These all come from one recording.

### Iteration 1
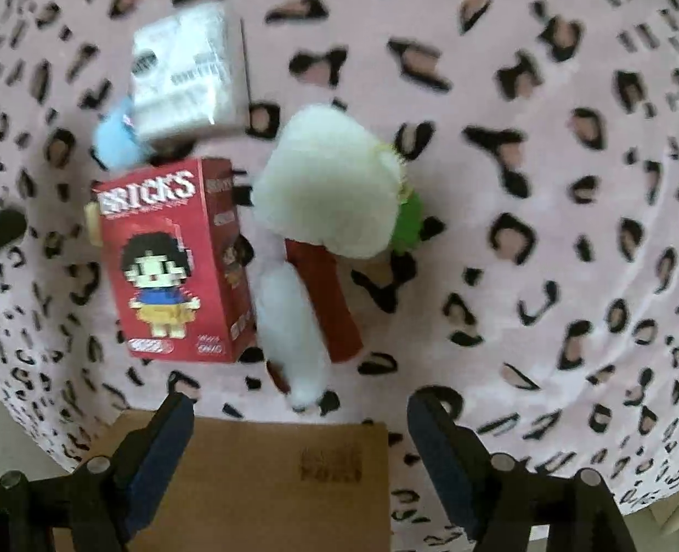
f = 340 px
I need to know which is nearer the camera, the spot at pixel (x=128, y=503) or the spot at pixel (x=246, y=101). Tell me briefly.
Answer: Should be the spot at pixel (x=128, y=503).

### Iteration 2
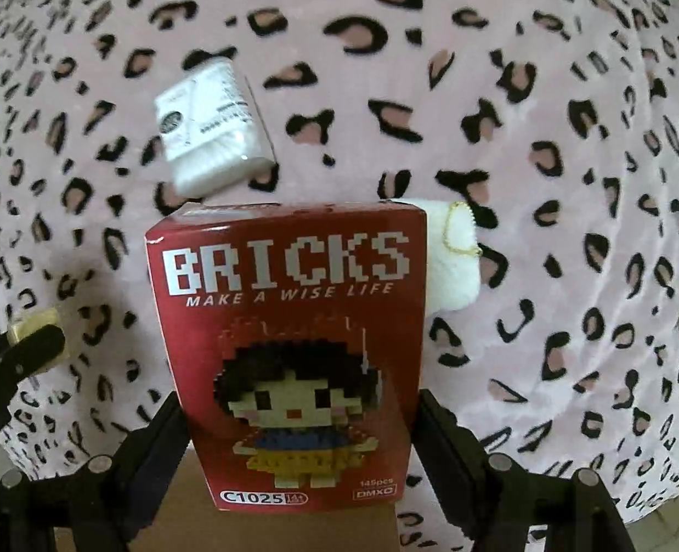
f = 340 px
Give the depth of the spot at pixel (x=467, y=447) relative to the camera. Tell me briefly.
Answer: 8.3 cm.

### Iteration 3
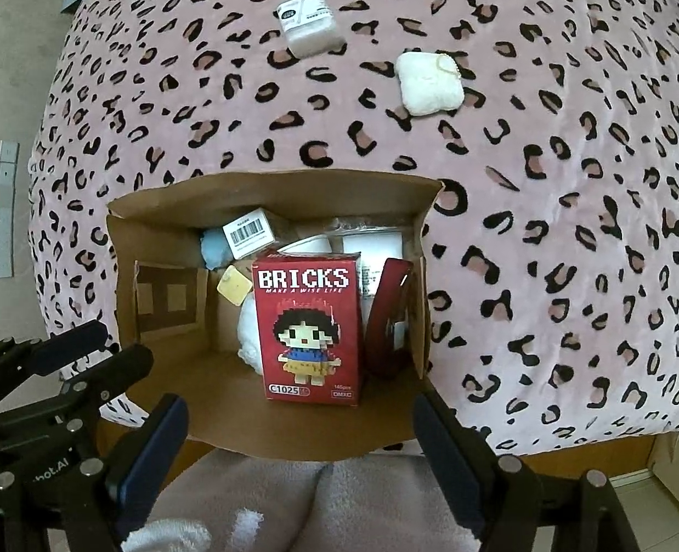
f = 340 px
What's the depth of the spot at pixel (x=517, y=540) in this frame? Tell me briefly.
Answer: Close to 4.4 cm.
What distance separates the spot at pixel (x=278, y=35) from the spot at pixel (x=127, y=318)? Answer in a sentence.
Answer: I'd say 30.3 cm.

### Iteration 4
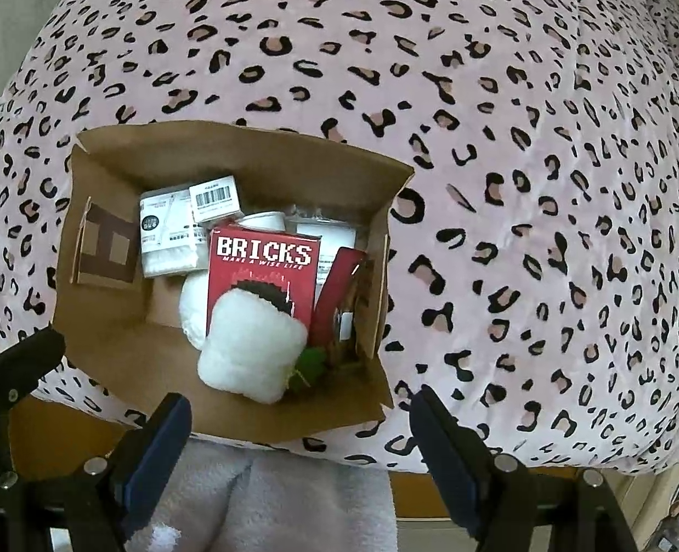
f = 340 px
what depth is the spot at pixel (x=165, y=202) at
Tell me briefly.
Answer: Approximately 23.7 cm.
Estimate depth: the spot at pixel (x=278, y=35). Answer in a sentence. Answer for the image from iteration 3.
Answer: The spot at pixel (x=278, y=35) sits about 27.7 cm away.
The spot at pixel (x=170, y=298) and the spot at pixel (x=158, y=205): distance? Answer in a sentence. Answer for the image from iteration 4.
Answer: That's roughly 8.1 cm.
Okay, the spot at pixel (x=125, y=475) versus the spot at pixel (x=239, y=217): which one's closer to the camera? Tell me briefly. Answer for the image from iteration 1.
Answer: Going with the spot at pixel (x=125, y=475).
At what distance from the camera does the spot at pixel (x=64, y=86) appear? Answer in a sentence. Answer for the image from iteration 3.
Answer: It's 34.7 cm away.
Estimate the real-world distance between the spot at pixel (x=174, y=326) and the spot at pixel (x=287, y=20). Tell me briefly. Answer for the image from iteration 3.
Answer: Roughly 31.0 cm.
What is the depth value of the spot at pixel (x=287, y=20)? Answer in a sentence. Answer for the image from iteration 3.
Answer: It's about 25.7 cm away.
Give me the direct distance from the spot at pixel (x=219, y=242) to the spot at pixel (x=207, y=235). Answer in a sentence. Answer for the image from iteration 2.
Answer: That's roughly 0.4 cm.
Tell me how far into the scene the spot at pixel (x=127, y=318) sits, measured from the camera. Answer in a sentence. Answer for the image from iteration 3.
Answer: That's 21.5 cm.
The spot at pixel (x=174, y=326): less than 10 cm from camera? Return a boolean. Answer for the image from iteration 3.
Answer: False
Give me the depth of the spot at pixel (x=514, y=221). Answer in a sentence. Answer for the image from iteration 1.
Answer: It's about 13.6 cm away.
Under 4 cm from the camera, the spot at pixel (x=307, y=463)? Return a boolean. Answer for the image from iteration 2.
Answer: False
